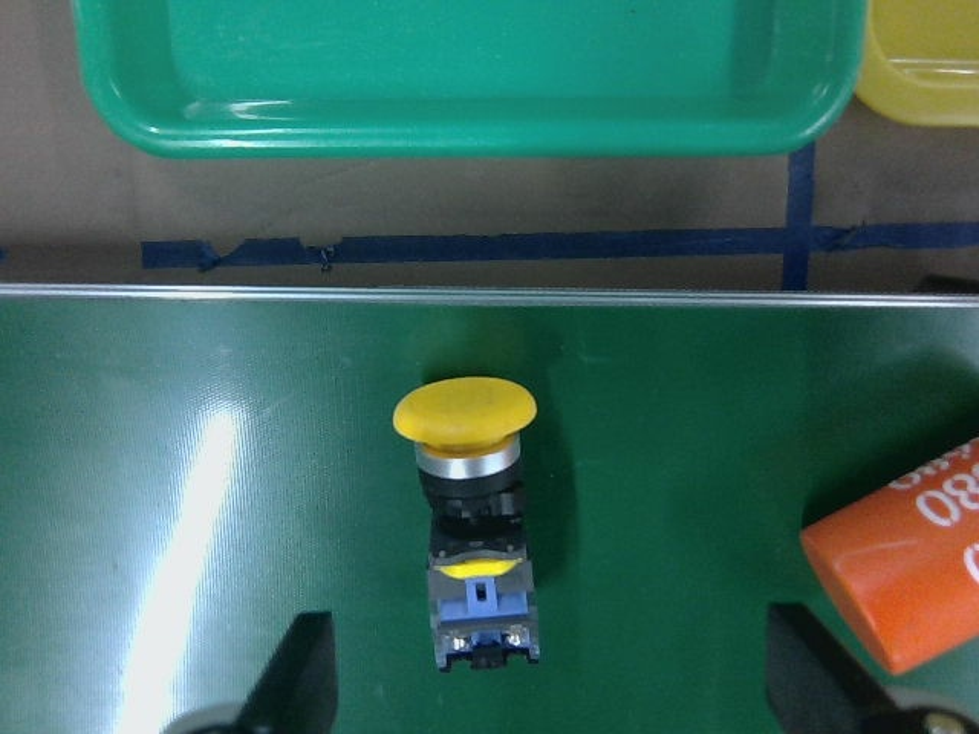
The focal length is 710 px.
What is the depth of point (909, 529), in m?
0.198
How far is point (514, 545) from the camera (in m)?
0.198
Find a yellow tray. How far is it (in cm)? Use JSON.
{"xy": [920, 75], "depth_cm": 24.0}
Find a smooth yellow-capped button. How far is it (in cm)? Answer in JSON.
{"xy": [464, 416], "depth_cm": 19.7}
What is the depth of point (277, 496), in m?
0.222
